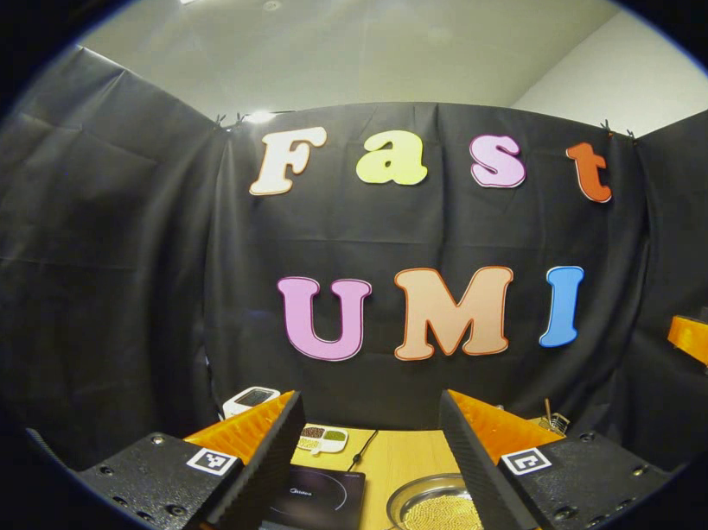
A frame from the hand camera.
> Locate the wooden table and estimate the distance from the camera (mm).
409,460, 585 mm
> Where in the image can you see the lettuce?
I don't see any lettuce in this image.
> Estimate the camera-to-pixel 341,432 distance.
In camera coordinates, pixel 341,432 has a depth of 758 mm.
